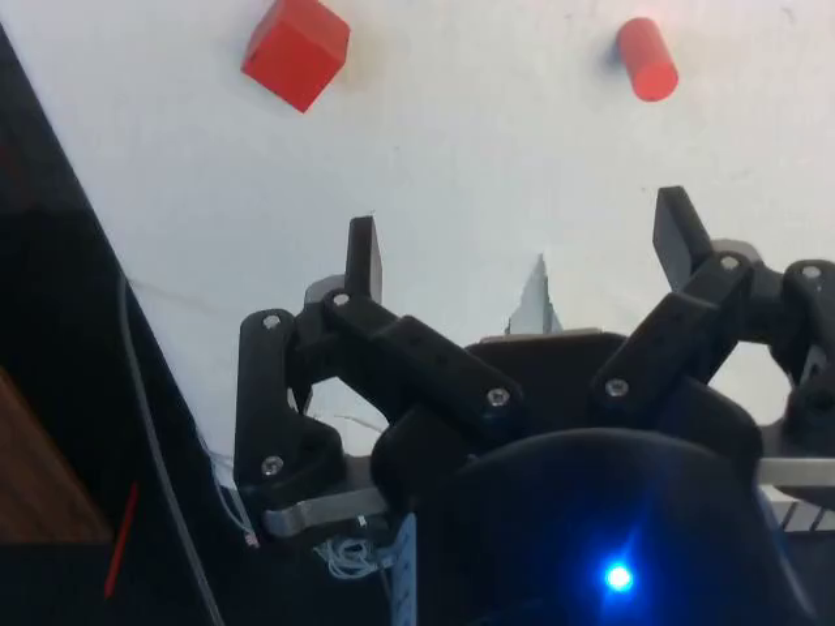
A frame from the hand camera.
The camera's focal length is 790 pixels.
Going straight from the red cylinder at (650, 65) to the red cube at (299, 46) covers 22.2 cm.
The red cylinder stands 6.0 cm high.
